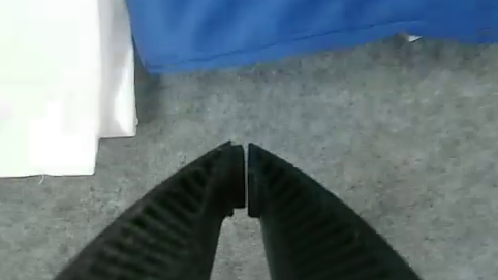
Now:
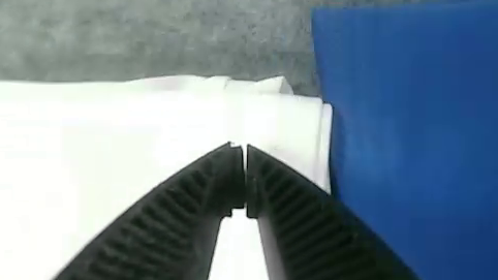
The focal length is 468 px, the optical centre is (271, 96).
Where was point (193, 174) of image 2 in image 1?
on the gripper
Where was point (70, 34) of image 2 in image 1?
out of view
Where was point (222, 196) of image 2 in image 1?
on the gripper
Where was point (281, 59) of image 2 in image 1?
out of view
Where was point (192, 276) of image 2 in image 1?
on the gripper
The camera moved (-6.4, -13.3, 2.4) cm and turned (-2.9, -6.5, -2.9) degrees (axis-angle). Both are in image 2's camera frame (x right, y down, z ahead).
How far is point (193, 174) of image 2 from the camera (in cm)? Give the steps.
Match in image 1: it moves with the camera, so can't triangulate
Depth: about 11.7 cm
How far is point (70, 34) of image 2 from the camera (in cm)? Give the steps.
Match in image 1: out of view, so can't triangulate
Depth: about 15.5 cm
